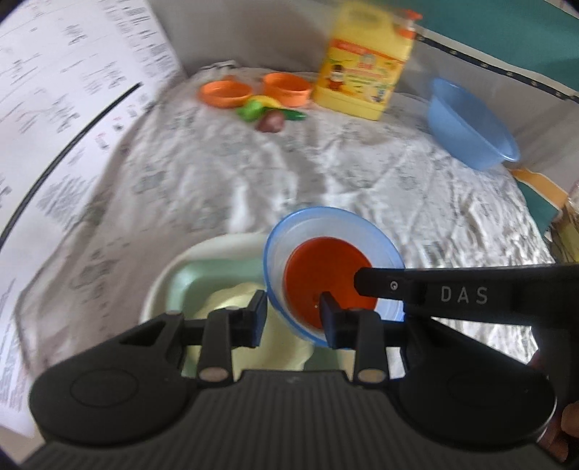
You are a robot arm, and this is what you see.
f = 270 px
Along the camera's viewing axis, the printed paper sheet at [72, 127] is 26.4 cm out.
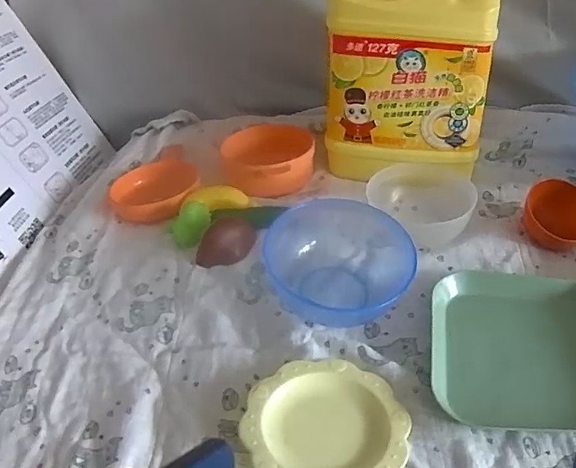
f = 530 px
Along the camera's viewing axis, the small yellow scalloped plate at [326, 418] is 30.6 cm out.
